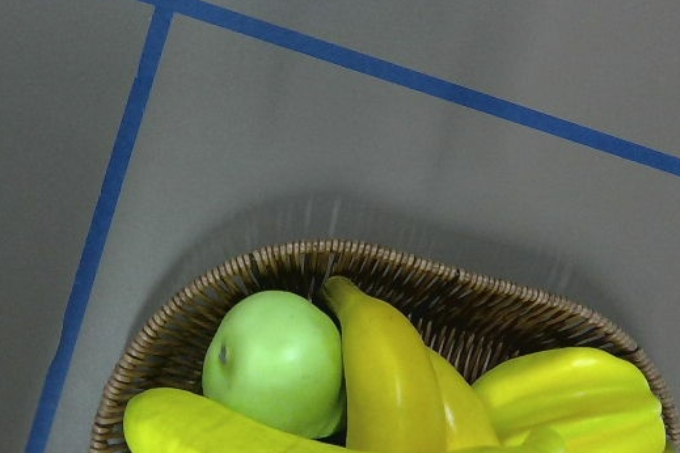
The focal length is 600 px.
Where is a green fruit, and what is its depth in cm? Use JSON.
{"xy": [274, 358], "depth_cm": 26.9}
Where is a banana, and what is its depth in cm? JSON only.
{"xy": [393, 397], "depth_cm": 24.6}
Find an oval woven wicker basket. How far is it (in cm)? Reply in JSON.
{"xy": [480, 321], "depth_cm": 32.9}
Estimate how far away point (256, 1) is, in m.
0.324
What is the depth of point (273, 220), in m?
0.334
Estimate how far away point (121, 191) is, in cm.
32.5
